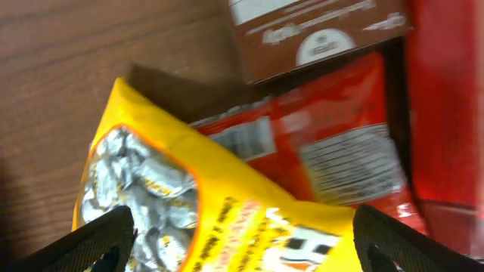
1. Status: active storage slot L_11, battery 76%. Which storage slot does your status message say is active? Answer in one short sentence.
The active storage slot is L_11.
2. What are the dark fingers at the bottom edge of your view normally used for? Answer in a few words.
Gripping and holding objects
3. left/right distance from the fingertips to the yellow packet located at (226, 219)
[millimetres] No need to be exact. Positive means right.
-6
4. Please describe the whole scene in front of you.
Several flat, packet-like items lie on a dark brown surface. One is yellow with a pale middle, and others are red or brown, with shiny speckles across several of them. The dark tips of my gripper show along the bottom edge.
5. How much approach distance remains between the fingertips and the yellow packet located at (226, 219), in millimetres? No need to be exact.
9
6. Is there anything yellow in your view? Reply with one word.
Yes
